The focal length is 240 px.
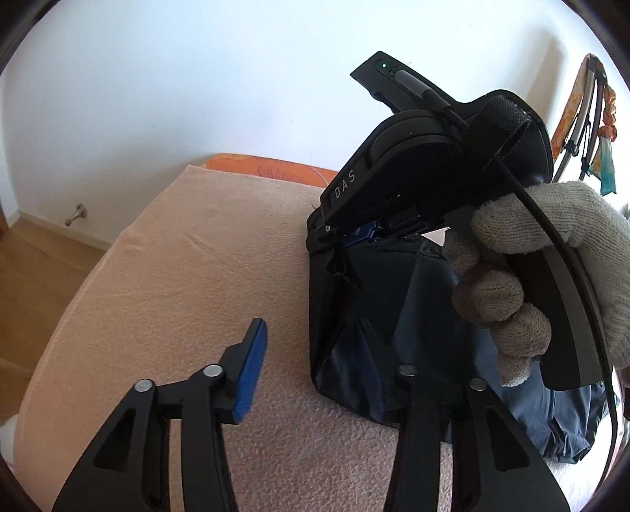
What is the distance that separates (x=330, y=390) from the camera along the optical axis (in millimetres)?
136

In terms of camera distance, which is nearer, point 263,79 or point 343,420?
point 343,420

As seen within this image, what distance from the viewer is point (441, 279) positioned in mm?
210

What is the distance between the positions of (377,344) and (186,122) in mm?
459

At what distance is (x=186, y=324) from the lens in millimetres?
149

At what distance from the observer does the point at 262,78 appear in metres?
0.296

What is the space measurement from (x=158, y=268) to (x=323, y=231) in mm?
144

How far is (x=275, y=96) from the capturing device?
320 millimetres

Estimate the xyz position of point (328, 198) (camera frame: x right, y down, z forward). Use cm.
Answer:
(0.9, -3.4, 12.8)

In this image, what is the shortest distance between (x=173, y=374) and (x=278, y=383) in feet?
0.221

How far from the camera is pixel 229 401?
0.067 m

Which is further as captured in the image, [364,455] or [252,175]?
[252,175]

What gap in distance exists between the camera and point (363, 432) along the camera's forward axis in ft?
0.398

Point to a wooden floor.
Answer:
(35,284)

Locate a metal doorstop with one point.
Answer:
[76,215]

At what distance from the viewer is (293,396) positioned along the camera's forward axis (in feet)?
0.433

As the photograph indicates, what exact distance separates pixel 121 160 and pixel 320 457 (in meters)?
0.624

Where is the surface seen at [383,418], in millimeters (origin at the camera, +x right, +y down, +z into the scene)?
(23, 50, 64)

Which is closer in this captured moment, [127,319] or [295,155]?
[127,319]
